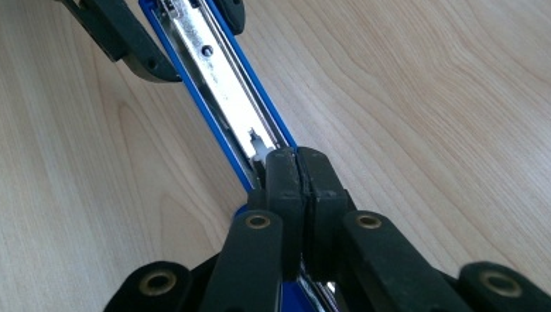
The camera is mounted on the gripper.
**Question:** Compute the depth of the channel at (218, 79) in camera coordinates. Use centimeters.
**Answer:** 9.7

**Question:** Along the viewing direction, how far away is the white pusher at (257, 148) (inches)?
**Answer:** 3.9

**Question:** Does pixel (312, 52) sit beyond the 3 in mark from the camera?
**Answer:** Yes.

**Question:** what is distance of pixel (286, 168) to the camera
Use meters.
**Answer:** 0.088

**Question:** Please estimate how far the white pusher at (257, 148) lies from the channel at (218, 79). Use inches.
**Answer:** 1.0

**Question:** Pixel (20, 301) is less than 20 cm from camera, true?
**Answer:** Yes.

